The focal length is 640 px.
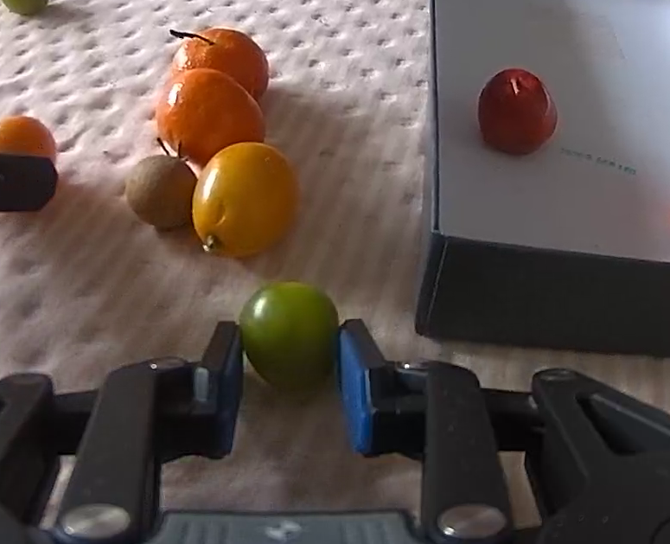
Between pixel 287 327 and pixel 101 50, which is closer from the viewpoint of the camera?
pixel 287 327

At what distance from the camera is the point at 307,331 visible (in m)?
0.14

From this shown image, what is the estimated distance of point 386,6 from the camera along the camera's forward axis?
324 mm

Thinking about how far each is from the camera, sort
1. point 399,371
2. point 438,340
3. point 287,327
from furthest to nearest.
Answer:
point 438,340 > point 287,327 > point 399,371

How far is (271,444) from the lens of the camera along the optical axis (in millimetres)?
159

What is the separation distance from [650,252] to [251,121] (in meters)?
0.15

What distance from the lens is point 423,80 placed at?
10.82 inches

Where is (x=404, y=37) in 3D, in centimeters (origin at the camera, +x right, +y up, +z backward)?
(3.5, 11.4, -30.1)

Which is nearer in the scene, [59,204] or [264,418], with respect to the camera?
[264,418]

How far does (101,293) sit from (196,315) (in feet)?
0.10

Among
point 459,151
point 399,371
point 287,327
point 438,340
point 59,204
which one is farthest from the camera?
point 459,151

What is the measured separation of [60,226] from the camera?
210 millimetres

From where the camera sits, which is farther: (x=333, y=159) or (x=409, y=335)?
(x=333, y=159)

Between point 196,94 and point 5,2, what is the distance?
0.20 m

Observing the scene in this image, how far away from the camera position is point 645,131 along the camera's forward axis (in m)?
0.25

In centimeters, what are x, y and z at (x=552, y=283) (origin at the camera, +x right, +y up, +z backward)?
(5.6, -0.4, -15.8)

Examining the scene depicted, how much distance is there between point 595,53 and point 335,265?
192 millimetres

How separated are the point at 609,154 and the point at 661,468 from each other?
202 millimetres

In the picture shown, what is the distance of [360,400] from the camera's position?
0.11 m

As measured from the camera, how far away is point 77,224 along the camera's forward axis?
210 millimetres

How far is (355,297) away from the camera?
0.20 m

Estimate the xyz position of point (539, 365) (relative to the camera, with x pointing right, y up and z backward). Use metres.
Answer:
(0.058, -0.028, -0.177)

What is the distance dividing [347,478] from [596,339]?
0.08 meters
